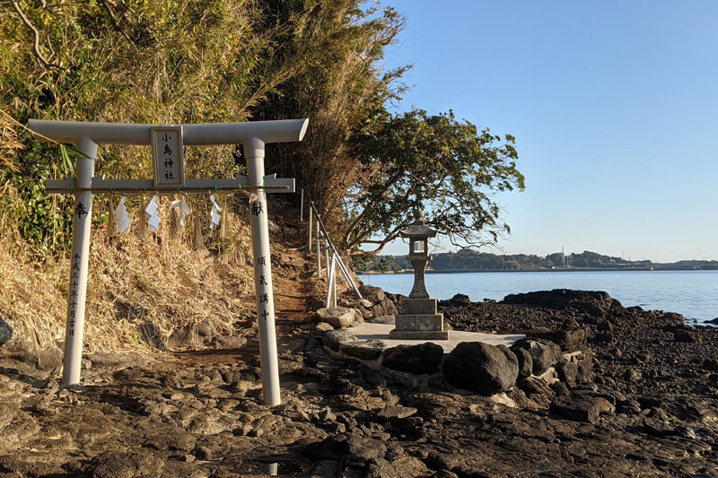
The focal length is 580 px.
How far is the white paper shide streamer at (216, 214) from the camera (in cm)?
575.8
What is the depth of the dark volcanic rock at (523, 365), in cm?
665.6
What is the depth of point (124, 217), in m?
5.738
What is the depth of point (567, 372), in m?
7.344
